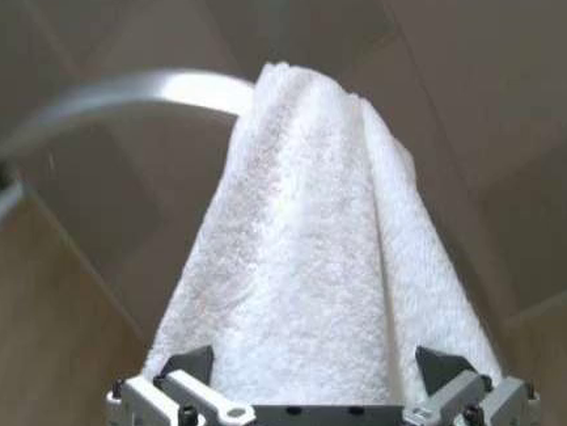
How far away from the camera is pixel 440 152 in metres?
0.86

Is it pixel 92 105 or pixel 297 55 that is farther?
pixel 297 55

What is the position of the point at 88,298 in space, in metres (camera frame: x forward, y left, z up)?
(1.094, 0.500, -0.163)

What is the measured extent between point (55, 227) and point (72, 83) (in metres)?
0.31

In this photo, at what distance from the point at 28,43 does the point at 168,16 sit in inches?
12.63

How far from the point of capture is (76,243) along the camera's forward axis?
109.2 cm

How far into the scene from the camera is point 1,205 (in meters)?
0.52

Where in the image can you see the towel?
(316, 237)

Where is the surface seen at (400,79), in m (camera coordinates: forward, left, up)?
(0.818, -0.225, 0.194)

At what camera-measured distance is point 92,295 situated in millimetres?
1102

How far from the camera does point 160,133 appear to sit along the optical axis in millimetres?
927

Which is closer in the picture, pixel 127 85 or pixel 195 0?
pixel 127 85

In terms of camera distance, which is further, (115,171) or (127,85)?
(115,171)

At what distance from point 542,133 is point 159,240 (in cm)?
86.0

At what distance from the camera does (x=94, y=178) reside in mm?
1008

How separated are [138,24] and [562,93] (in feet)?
2.71

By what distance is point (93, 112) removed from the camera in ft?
1.68

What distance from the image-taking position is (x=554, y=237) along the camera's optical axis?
0.89 meters
